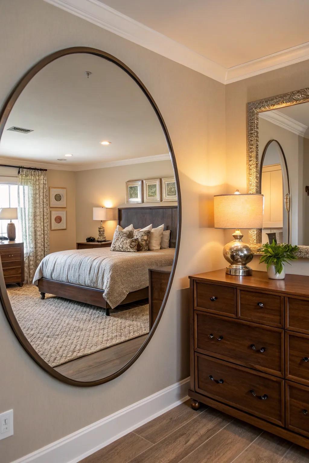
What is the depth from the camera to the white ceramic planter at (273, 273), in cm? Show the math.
Opposite edges: (267, 272), (285, 272)
Physical size across the line of sight: about 11.9 cm
Size in pixels = 285 - 267 = 18 px
Focal length: about 360 px
Depth = focal length * physical size / size in pixels = 360 * 11.9 / 18 = 238.0 cm
